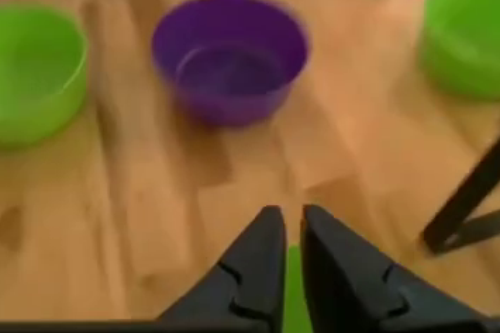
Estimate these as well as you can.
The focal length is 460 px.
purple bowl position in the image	[228, 55]
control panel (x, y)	No control panel in view
